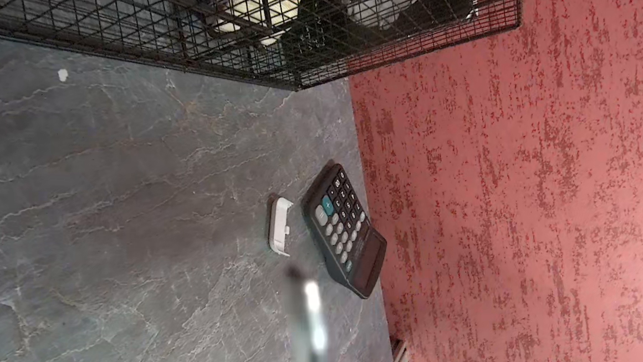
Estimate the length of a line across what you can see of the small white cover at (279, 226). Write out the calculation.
Actual size ≈ 5.5 cm
Edges: (278, 253), (282, 198)
Size in the image = √((282 - 278)² + (253 - 198)²) = 55 px
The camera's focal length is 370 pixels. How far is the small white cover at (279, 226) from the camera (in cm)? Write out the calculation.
Depth = focal length · actual size / size in the image = 370 · 5.5 / 55 = 37.0 cm
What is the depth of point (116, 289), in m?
0.240
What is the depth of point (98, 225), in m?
0.234
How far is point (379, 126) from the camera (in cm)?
67.1
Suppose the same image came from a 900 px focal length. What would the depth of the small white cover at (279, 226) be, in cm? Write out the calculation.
Depth = focal length · actual size / size in the image = 900 · 5.5 / 55 = 90.0 cm
